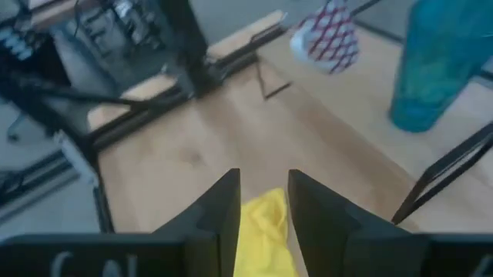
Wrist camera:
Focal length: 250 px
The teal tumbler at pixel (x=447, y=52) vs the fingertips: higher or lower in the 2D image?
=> higher
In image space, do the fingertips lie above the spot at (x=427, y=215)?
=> yes
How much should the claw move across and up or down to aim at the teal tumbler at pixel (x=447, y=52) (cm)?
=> 19.1 cm to the right / 4.8 cm up
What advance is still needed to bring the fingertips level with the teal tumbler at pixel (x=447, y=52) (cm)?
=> 16.8 cm
